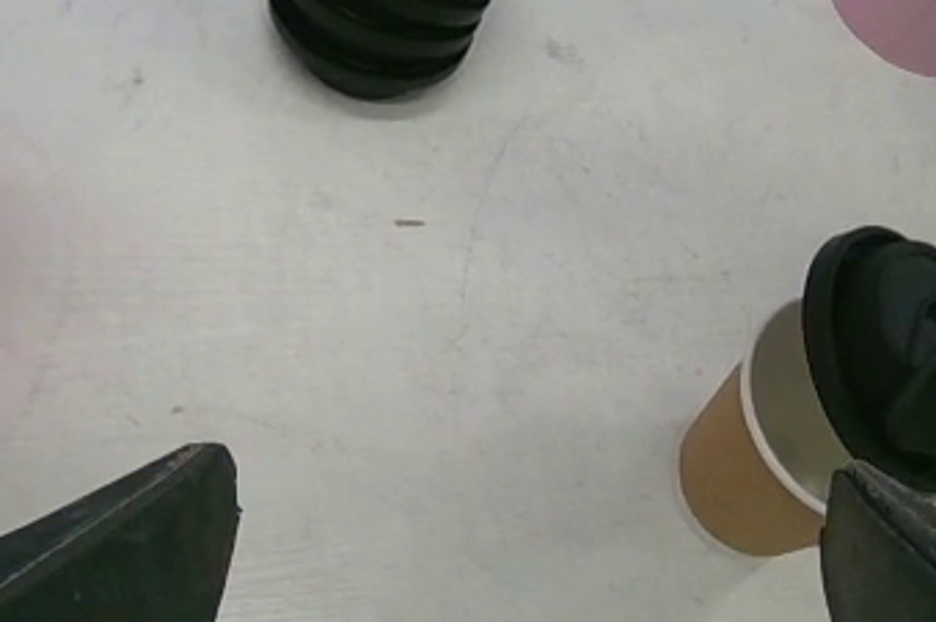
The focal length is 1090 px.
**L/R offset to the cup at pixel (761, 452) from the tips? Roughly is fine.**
About 69 millimeters right.

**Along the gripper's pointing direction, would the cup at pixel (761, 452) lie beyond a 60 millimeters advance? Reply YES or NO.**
YES

